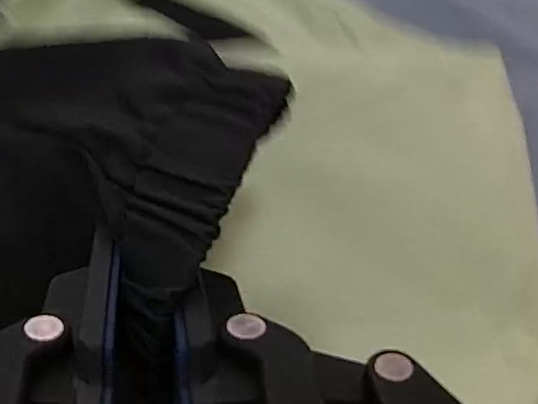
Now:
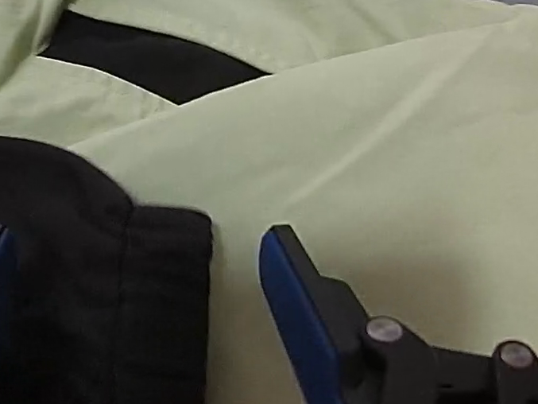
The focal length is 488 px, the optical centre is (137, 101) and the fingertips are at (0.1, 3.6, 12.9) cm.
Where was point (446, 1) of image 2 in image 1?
[402, 33]
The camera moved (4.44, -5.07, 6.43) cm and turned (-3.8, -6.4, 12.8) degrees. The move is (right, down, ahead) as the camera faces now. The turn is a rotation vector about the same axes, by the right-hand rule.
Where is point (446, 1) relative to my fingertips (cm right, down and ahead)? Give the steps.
In image 1: (402, 33)
Lens distortion: too large to triangulate
Estimated depth ≈ 16.2 cm
Right of the camera ≈ 12.2 cm
Down from the camera ≈ -4.0 cm
From the fingertips = (right, down, depth) - fingertips = (12.2, -4.0, 16.2) - (0.1, 3.6, 12.9) = (12.1, -7.6, 3.3) cm
If I closed now, would that point be between the fingertips? no
